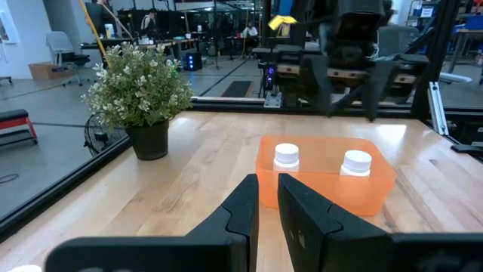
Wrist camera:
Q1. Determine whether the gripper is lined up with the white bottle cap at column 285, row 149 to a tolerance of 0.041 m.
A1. no

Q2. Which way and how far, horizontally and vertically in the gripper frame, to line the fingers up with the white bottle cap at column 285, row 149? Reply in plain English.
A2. Aligning the claw with the white bottle cap at column 285, row 149 in the end effector's frame takes 0.051 m to the right and 0.084 m down.

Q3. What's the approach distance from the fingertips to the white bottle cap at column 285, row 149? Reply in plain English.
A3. The fingertips would come level with the white bottle cap at column 285, row 149 after a forward move of 0.240 m.

